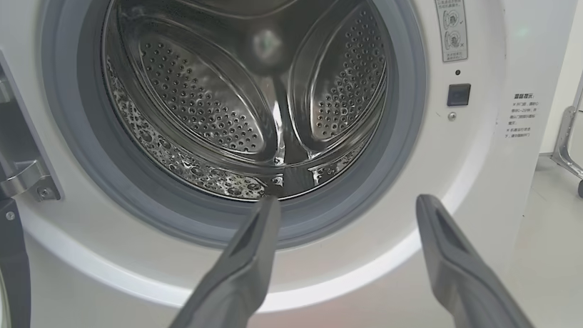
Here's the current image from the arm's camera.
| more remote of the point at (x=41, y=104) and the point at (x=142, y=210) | The point at (x=142, y=210). |
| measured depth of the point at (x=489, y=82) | 0.277 m. |
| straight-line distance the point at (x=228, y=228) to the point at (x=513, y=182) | 0.279 m. |
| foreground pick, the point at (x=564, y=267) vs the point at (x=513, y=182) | The point at (x=513, y=182). |
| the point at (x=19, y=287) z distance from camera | 0.278 m. |
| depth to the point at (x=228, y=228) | 0.351 m. |
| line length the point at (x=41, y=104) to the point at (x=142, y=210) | 0.115 m. |
